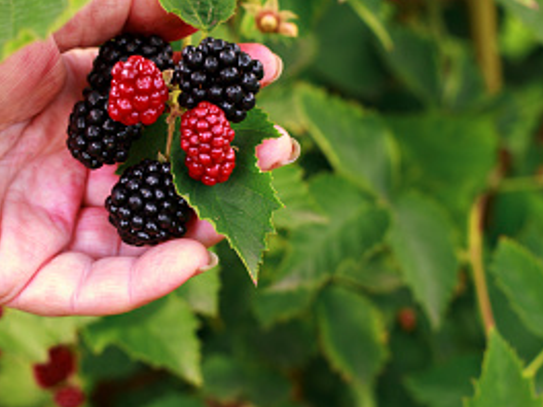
true width of the ripe black blackberry @ [219, 77] = 0.024 metres
required jaw opening for the cluster of berry @ [140, 103] = 0.049 metres
